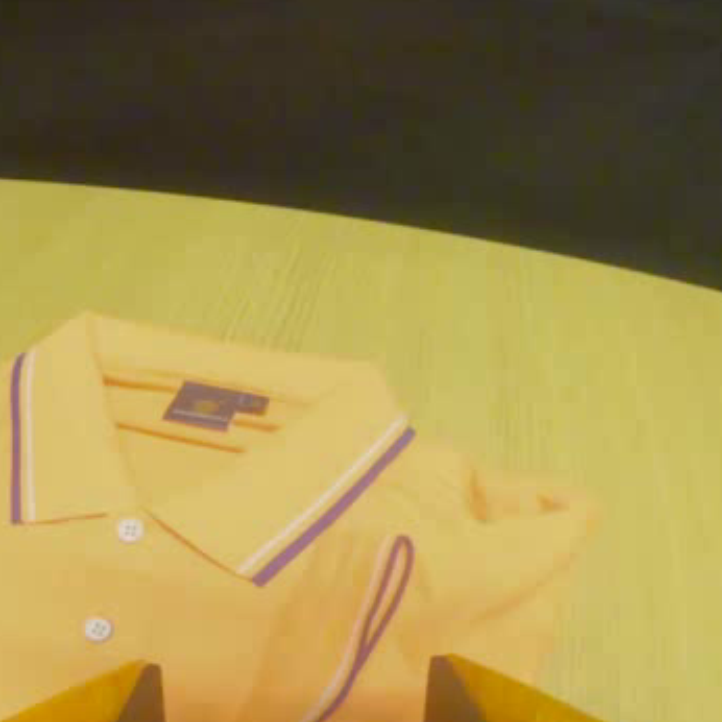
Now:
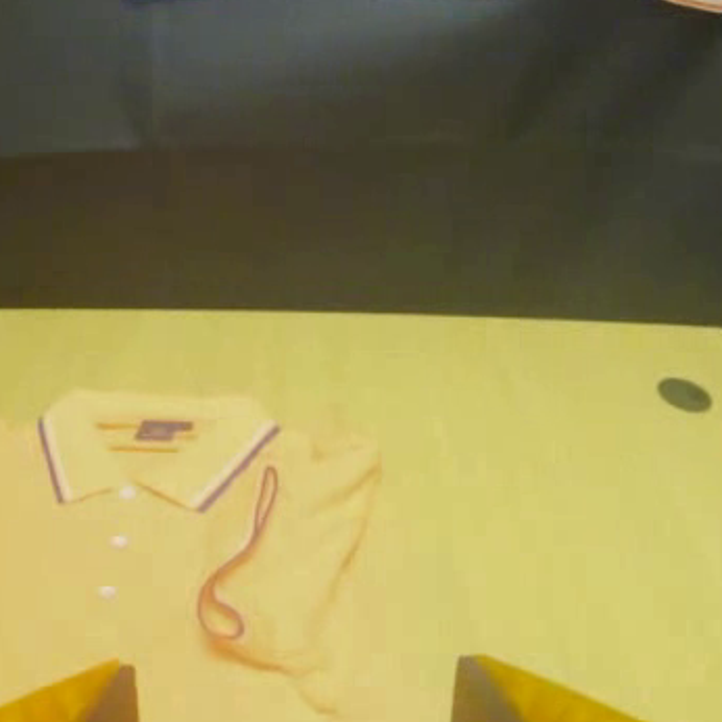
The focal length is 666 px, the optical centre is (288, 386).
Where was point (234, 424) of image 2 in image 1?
[342, 413]
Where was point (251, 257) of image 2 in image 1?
[398, 150]
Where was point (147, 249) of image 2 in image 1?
[247, 121]
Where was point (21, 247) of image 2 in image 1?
[71, 106]
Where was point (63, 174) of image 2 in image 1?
[139, 7]
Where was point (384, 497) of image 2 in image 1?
[581, 588]
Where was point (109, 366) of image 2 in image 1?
[161, 284]
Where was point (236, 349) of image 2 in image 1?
[360, 281]
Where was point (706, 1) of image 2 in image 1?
out of view
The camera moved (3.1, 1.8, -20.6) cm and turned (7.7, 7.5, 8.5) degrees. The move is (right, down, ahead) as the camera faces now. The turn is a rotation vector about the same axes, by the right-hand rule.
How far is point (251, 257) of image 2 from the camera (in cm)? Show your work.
In image 1: (398, 150)
Lens distortion: too large to triangulate
Depth by eye ≈ 64.8 cm
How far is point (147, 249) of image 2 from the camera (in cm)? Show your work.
In image 1: (247, 121)
Lens distortion: too large to triangulate
Depth by eye ≈ 64.2 cm
